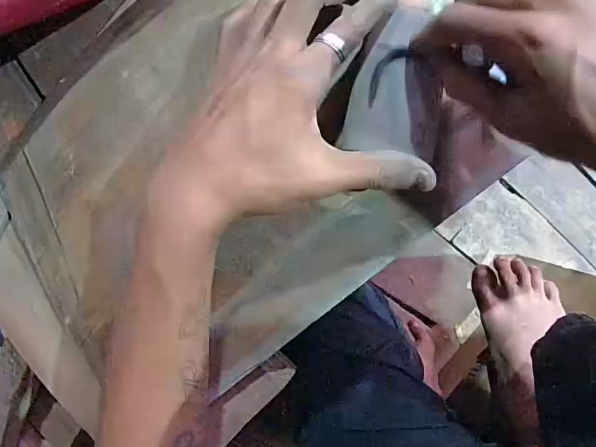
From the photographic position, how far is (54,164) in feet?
0.974

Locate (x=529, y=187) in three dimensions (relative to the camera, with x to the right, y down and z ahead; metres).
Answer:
(0.533, -0.096, 0.899)

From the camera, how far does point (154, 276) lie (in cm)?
22.0

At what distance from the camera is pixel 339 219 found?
0.893 ft

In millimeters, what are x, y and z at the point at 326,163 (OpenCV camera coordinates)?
(14, -31, 223)

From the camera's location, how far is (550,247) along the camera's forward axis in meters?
0.892

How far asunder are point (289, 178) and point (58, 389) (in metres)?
0.297

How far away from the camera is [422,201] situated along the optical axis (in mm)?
268

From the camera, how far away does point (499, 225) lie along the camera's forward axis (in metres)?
0.905

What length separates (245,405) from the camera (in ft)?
1.010

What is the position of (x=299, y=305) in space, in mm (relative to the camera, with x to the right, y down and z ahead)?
(1, 54, 283)

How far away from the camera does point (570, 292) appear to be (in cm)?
57.8

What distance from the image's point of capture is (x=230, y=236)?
27.4cm

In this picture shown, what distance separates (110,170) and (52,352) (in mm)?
176
